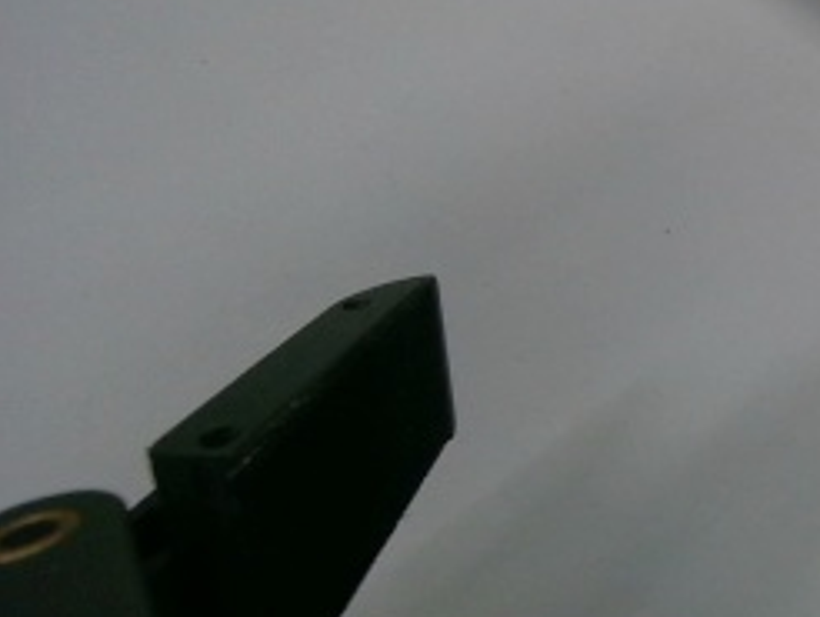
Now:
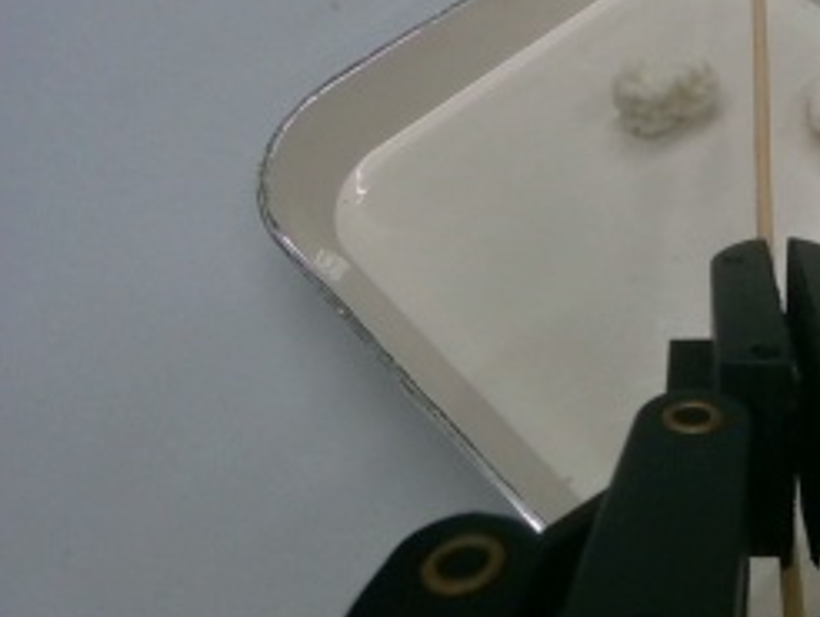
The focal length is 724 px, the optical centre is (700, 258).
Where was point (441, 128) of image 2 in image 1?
out of view
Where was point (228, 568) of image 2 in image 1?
[718, 61]
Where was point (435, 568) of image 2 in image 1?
on the gripper
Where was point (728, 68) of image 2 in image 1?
out of view
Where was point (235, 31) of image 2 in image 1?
out of view
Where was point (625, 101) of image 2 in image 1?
out of view
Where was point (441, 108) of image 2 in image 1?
out of view
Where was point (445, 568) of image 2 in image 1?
on the gripper
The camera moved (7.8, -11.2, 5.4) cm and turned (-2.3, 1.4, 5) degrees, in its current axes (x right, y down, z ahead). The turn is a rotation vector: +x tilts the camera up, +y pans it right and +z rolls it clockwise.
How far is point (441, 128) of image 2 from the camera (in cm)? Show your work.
Match in image 1: out of view, so can't triangulate
Depth ≈ 17.4 cm
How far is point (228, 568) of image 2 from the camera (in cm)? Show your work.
Match in image 1: (718, 61)
Lens distortion: small
With the camera's turn undone = (718, 61) rotated by (2.3, -1.4, -5) degrees = (682, 29)
Parallax in y = 29 − 568 = -539 px
Pixels from centre = 29 − 258 = -229 px
Depth = (focal length × move down − pixels from centre × move ahead) / parallax = (724 × (-11.2) − (-229) × 5.4) / (-539) = (-8108.8 − (-1236.6)) / (-539) = -6872.2 / (-539) = 12.7 cm
